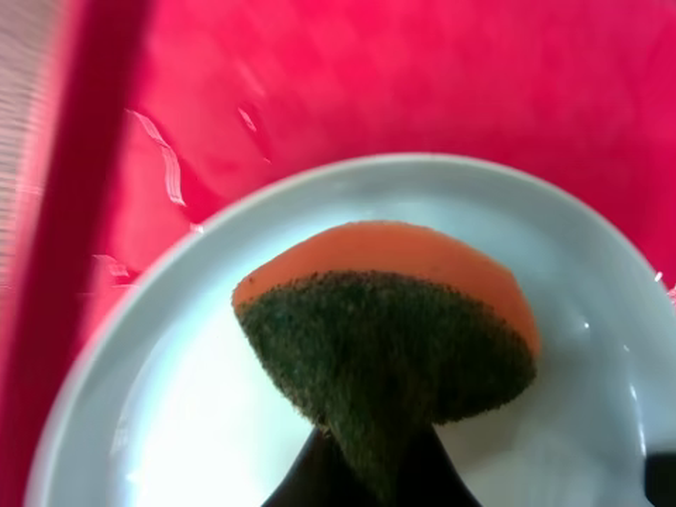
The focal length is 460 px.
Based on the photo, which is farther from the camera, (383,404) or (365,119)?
(365,119)

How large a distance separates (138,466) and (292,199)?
8.5 centimetres

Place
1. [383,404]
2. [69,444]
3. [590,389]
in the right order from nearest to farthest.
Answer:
[383,404], [69,444], [590,389]

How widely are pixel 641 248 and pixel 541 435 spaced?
7.3 centimetres

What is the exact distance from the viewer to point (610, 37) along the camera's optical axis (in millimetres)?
147

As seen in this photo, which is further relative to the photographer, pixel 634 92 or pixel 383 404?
pixel 634 92

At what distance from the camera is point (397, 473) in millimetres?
62

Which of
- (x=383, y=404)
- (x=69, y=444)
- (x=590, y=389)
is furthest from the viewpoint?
(x=590, y=389)

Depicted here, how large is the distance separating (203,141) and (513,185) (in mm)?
95

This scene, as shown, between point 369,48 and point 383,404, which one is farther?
point 369,48

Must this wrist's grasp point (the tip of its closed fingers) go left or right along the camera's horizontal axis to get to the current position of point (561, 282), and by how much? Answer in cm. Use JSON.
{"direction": "right", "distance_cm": 6.6}

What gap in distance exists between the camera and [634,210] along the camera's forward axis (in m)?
0.15

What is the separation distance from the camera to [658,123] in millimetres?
150

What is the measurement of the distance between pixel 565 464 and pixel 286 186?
12.8 cm

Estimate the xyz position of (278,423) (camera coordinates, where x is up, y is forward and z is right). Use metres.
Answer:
(-0.048, 0.131, -0.017)

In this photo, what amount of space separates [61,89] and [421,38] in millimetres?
99

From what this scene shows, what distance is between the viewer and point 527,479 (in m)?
0.14

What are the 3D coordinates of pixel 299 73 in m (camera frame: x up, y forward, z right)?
(0.052, 0.134, -0.011)

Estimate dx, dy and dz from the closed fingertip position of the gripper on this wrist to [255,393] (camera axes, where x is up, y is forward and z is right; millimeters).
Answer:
(-5, 36, -30)

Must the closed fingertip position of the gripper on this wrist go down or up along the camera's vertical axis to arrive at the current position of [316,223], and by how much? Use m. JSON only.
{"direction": "up", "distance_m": 0.043}

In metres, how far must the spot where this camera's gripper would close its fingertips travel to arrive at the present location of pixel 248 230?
0.06

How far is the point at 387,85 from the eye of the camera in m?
0.14

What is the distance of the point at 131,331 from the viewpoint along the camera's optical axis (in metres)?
0.13

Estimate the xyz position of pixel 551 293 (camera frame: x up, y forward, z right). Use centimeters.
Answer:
(-1.3, 14.3, 7.0)

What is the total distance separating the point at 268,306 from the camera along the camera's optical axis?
8.0 centimetres

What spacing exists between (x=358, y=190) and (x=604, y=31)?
102 mm

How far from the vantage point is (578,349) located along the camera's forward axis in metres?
0.14
